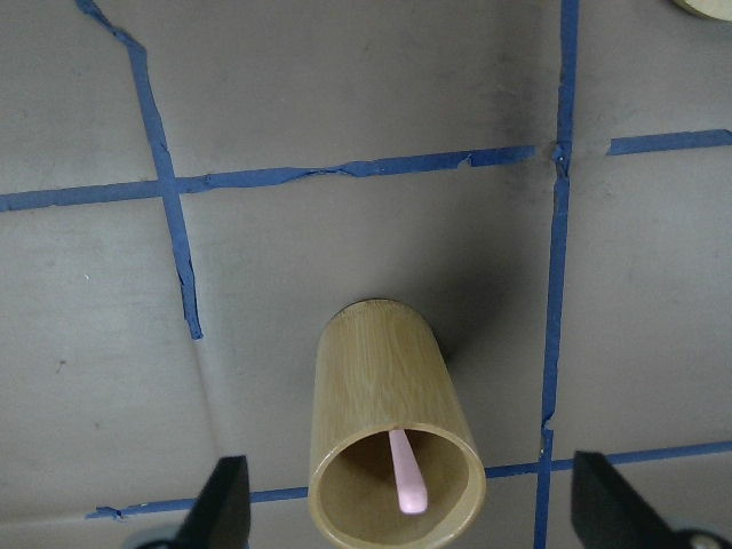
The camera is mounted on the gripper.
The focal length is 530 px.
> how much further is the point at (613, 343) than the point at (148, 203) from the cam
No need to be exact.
53 millimeters.
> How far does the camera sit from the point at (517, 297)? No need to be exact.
350 millimeters.
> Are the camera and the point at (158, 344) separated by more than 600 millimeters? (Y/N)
N.
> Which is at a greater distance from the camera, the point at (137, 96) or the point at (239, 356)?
The point at (239, 356).
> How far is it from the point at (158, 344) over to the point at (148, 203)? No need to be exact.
96 millimeters.
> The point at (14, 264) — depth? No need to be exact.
323 millimeters.
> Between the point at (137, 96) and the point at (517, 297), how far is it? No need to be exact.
260 millimeters.
